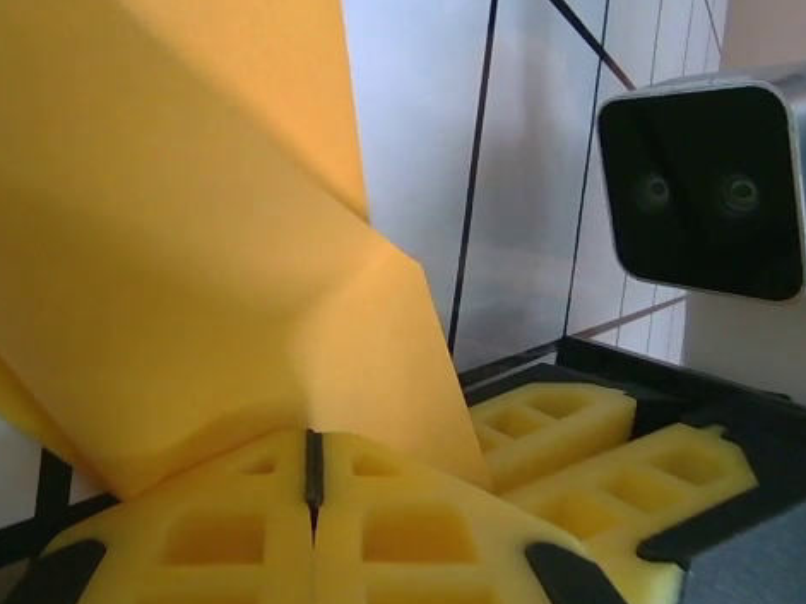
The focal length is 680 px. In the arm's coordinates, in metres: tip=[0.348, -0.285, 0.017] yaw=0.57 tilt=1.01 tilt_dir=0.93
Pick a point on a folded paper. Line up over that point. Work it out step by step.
Folded paper: at (103, 182)
Going straight down, the gripper lands at: (268, 449)
Offset right in the image ≈ -0.030 m
Offset up in the image ≈ 0.042 m
Image right, in the arm's axes = (cos(yaw), sin(yaw)) = (cos(0.57), sin(0.57)) = (0.842, 0.540)
Image up, in the arm's axes = (-sin(yaw), cos(yaw)) = (-0.540, 0.842)
Move = offset right · image right + offset up · image up = -0.030 · (0.842, 0.540) + 0.042 · (-0.540, 0.842) = (-0.048, 0.019) m
Goal = tip + move = (0.348, -0.285) + (-0.048, 0.019) = (0.300, -0.266) m
Distance to move = √((-0.048)² + 0.019²) = 0.052 m
Lined up before moving (within 0.02 m)? 0.052 ≥ 0.02, so no
